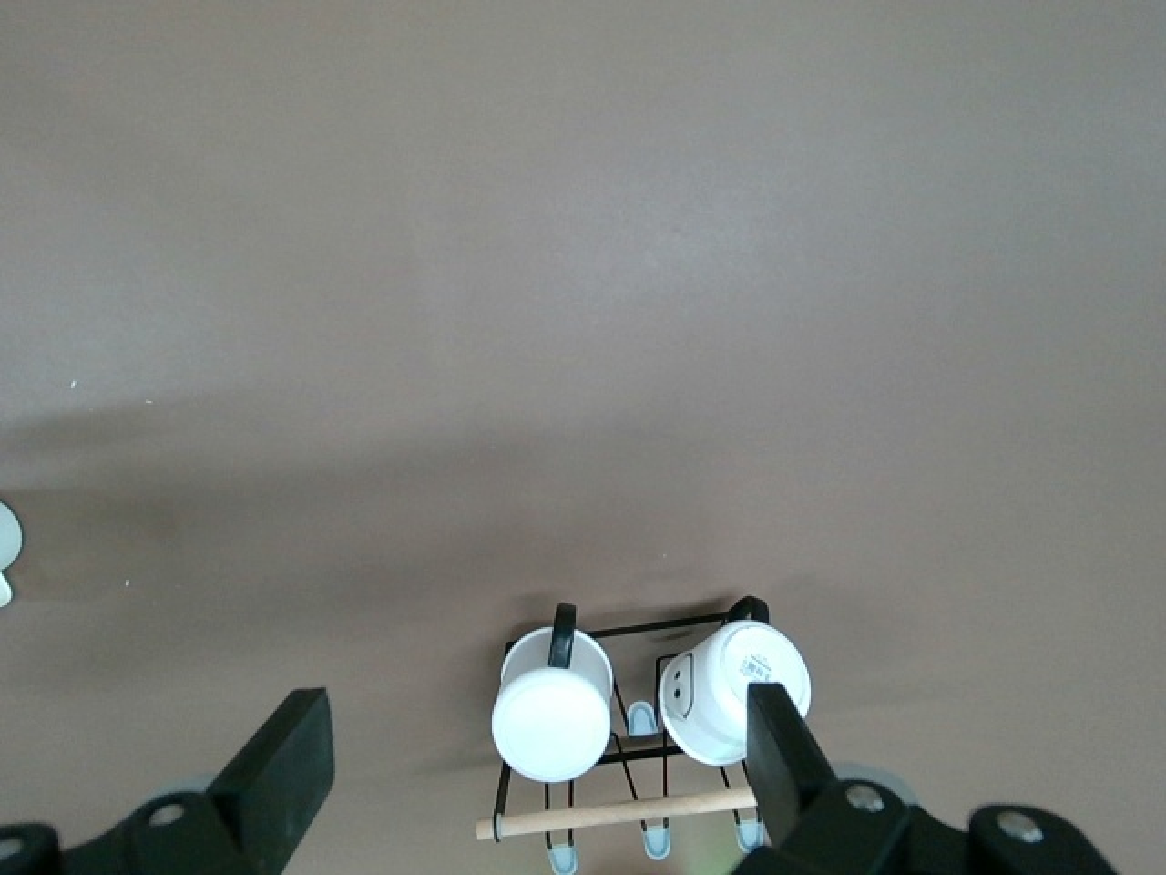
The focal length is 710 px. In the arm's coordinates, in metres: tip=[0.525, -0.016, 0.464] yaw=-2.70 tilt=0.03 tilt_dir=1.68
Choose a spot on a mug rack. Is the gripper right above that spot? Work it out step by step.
Mug rack: pixel (722, 801)
Where the gripper would land: (575, 431)
Error right in the picture ≈ 0.103 m
Error up in the picture ≈ -0.243 m
Picture right, in the arm's axes = (cos(yaw), sin(yaw)) = (cos(-2.70), sin(-2.70)) = (-0.904, -0.427)
Picture up, in the arm's axes = (-sin(yaw), cos(yaw)) = (0.427, -0.904)
Move = error right × picture right + error up × picture up = 0.103 × (-0.904, -0.427) + (-0.243) × (0.427, -0.904) = (-0.197, 0.176) m
Goal = tip + move = (0.525, -0.016) + (-0.197, 0.176) = (0.328, 0.160) m
Length of the move = √((-0.197)² + 0.176²) = 0.264 m
Lined up (within 0.02 m)? 0.264 ≥ 0.02, so no
